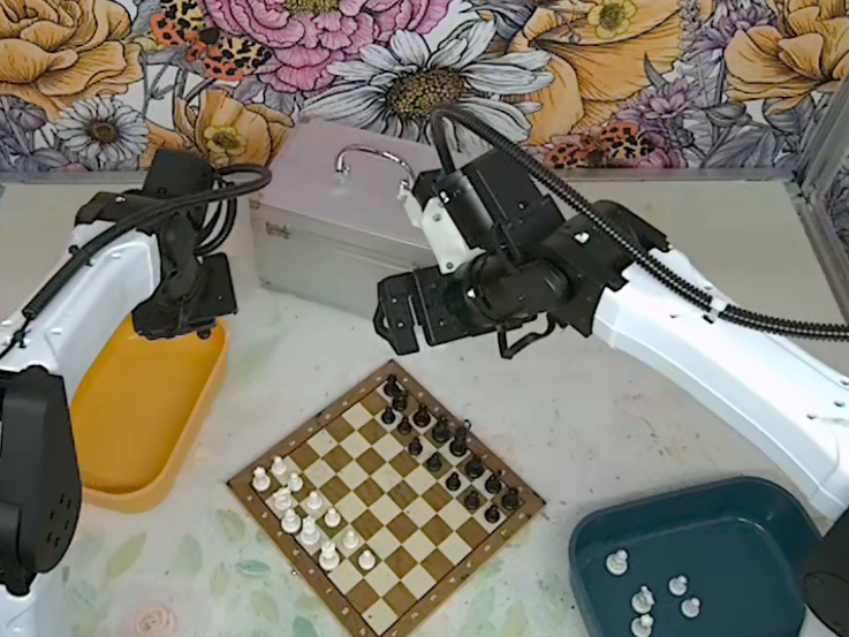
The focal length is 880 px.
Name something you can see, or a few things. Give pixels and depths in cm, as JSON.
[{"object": "wooden chess board", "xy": [370, 506], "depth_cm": 91.3}]
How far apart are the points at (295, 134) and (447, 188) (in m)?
0.47
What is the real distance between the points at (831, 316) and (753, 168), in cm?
28.0
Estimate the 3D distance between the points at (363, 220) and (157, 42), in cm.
37.8
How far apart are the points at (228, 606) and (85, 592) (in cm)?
14.2
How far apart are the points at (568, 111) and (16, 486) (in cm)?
91.1
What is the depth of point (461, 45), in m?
1.12
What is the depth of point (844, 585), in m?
0.49
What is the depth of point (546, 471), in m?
0.97
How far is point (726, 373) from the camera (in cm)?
51.6
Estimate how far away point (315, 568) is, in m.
0.87
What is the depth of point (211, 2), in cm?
107.6
